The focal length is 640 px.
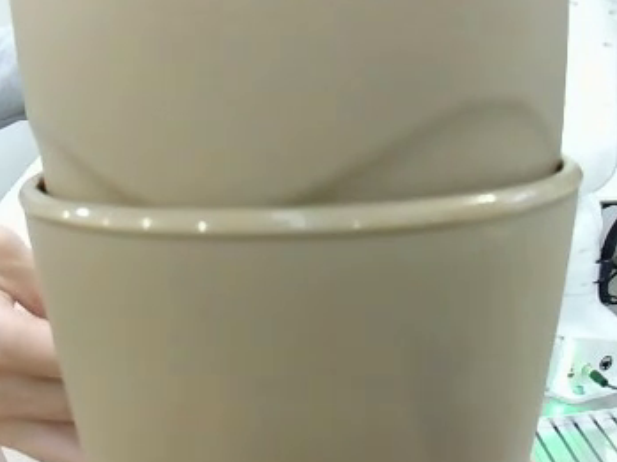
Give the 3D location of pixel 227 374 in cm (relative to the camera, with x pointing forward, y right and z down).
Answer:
(6.5, -0.8, 1.5)

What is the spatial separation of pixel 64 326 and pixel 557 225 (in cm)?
5.9

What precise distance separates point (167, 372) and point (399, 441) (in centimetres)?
2.7

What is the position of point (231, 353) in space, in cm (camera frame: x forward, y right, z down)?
(6.4, -0.8, 1.2)

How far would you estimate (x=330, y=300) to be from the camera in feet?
0.203

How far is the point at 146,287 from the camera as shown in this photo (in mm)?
63

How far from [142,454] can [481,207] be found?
4.8cm

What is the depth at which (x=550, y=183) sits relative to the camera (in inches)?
2.69

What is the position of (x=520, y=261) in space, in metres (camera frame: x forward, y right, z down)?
(0.068, 0.023, 0.003)

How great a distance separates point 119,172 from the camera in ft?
0.207

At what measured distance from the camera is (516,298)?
0.227 feet

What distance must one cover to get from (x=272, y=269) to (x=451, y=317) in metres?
0.020

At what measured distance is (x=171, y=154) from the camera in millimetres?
61

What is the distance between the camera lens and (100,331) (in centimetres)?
6.9

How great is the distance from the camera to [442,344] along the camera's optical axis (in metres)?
0.066

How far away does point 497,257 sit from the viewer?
66 millimetres
